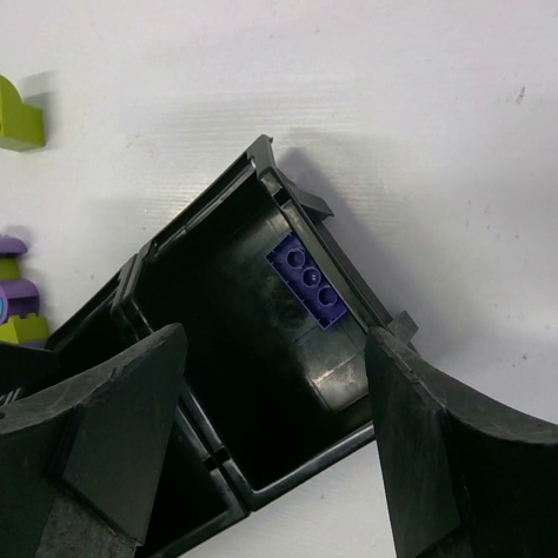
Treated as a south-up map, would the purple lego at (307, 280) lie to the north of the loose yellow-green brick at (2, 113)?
Yes.
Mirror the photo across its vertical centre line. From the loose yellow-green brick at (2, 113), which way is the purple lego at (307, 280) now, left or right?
Left.
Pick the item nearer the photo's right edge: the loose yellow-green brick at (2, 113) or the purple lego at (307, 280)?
The purple lego.
